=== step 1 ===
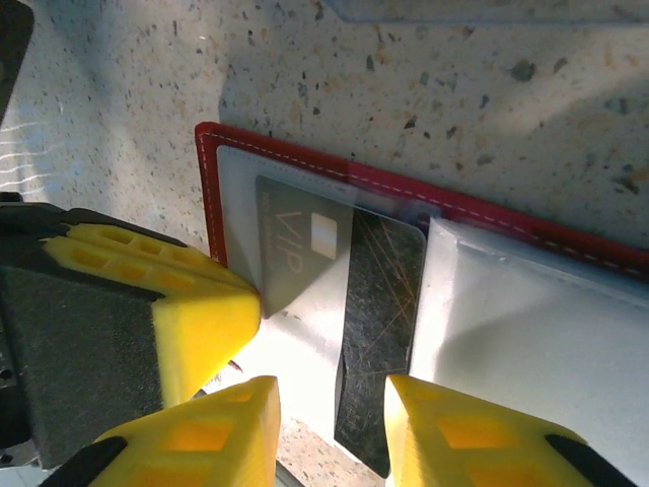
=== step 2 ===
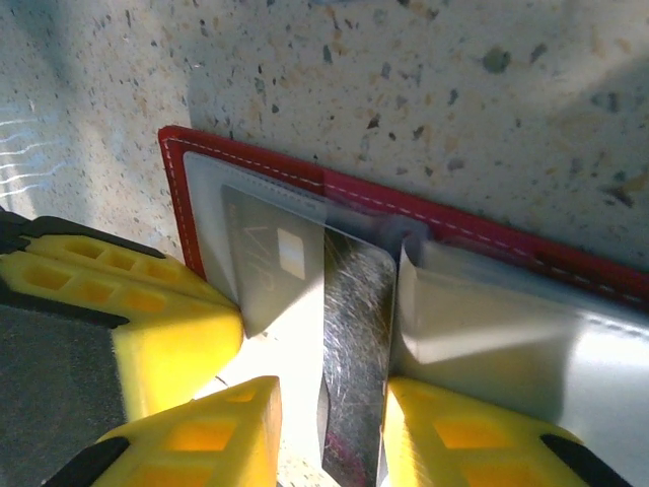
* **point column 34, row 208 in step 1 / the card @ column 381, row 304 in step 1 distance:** 0.111m
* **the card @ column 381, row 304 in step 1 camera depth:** 0.100m
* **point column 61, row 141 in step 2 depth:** 0.192m
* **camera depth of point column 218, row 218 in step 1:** 0.138m
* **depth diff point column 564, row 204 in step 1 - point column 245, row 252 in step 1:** -0.064m
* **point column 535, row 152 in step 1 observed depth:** 0.069m
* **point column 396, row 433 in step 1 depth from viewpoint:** 0.080m
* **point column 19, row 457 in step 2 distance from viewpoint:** 0.095m
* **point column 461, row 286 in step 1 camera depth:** 0.081m
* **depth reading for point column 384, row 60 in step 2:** 0.066m
